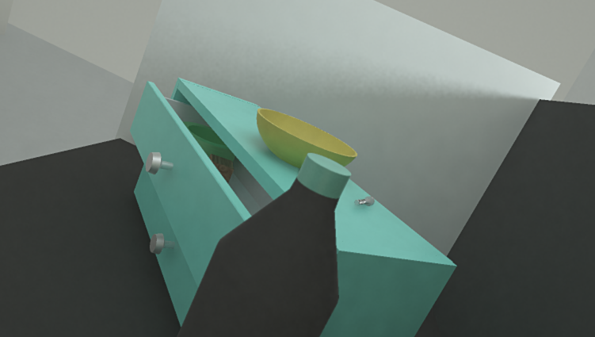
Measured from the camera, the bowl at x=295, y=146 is 48.6 centimeters away.
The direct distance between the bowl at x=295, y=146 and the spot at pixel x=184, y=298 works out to 23.1 centimeters.
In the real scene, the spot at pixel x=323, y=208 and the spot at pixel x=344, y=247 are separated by 10.5 centimeters, point to point.
